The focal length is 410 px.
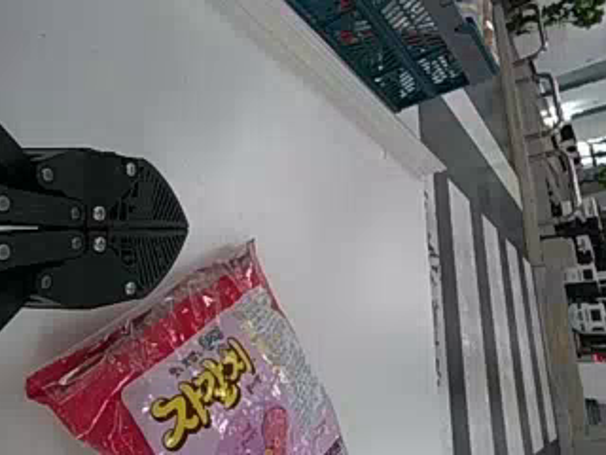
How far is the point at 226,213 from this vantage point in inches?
13.38

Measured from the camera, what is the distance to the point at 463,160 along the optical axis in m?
3.84

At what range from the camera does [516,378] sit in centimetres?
398.8

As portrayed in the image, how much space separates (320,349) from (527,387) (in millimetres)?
4842

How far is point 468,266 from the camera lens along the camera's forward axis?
3394 millimetres

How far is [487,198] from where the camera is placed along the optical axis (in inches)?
172.20

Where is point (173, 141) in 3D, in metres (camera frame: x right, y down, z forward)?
(-0.100, -0.066, 0.318)

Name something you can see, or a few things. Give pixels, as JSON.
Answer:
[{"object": "red bag", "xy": [222, 389]}]

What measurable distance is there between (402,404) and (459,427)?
8.323 ft

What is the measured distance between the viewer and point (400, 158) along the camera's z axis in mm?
629

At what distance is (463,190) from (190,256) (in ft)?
12.15

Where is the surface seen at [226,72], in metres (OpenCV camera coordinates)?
(-0.070, -0.142, 0.377)

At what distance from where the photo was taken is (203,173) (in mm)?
332

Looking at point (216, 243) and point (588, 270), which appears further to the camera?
point (588, 270)

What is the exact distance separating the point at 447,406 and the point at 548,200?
22.308 feet

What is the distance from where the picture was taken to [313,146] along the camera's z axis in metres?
0.45

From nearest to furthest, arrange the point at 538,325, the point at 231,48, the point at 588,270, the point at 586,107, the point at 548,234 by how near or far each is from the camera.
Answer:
the point at 231,48
the point at 538,325
the point at 548,234
the point at 588,270
the point at 586,107

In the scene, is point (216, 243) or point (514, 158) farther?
point (514, 158)
